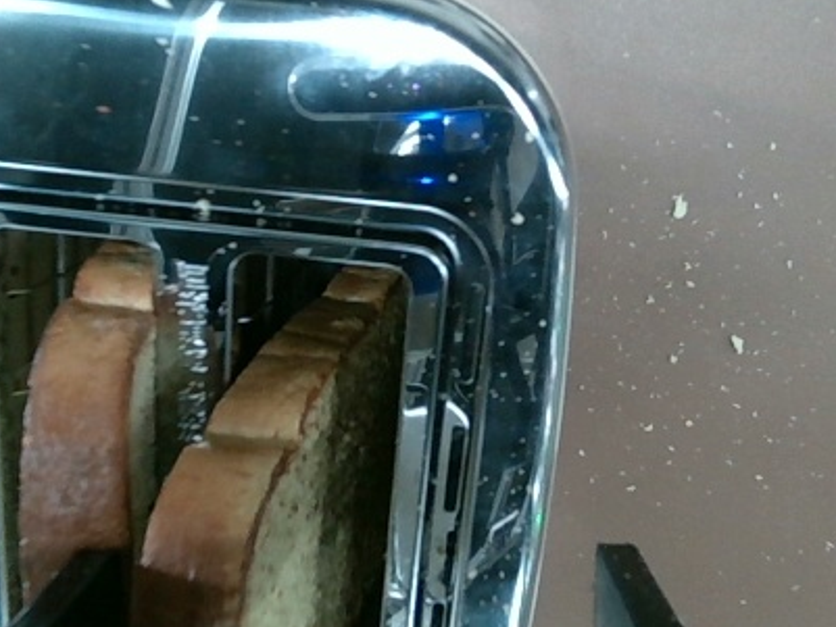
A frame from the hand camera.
Imagine arms parked at each side of the frame. Which arm, right or left, would need to stretch less to reach the bread slice @ (263, 548)? -> Left
If the bread slice @ (263, 548) were pushed to the left in the image, would it end up nearer the photo's centre? -> No
